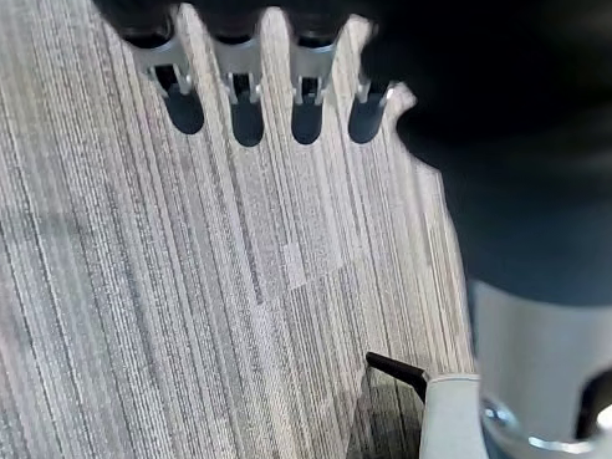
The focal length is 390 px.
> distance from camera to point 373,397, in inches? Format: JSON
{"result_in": 27.5}
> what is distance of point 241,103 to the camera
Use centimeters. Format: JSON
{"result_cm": 15.3}
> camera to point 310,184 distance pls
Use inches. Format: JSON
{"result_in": 24.3}
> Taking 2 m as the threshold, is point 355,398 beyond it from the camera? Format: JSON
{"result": false}
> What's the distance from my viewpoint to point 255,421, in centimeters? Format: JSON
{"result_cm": 47.2}
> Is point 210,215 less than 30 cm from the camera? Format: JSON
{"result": false}
